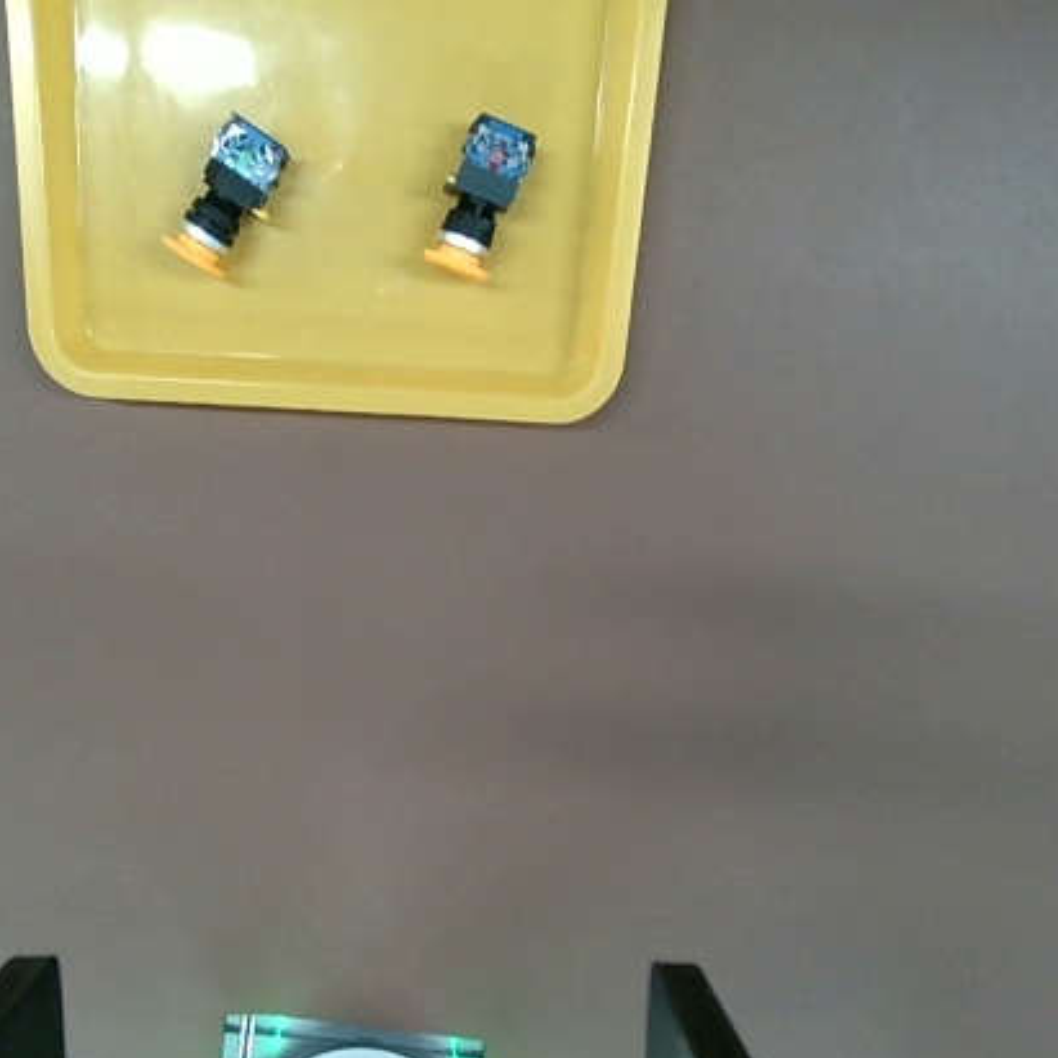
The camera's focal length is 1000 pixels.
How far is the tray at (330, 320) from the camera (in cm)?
53.9
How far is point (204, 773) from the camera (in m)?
0.673
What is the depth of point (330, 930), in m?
0.717
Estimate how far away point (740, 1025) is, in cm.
75.0
